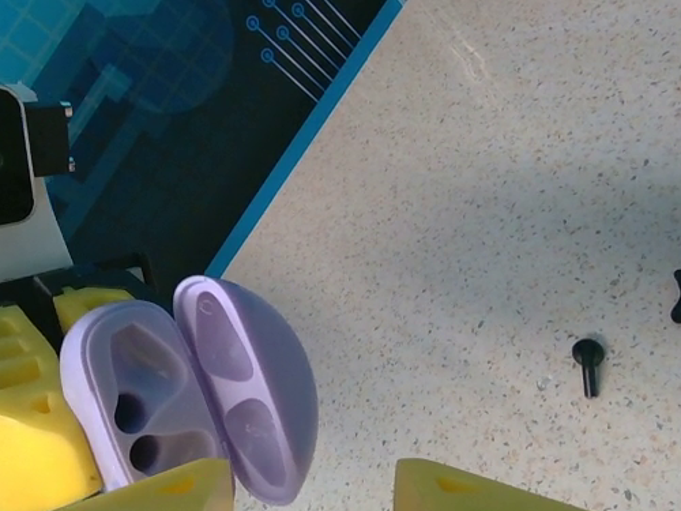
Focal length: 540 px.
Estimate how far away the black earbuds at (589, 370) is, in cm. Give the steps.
Physical span: about 3.2 cm
Opposite edges: (589, 338), (589, 397)
Span in the image = 397 - 338 = 59 px
Distance = focal length * physical span / span in the image = 540 * 3.2 / 59 = 29.3 cm
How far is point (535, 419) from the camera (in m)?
0.300
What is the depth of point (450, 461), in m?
0.326
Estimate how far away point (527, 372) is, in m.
0.318
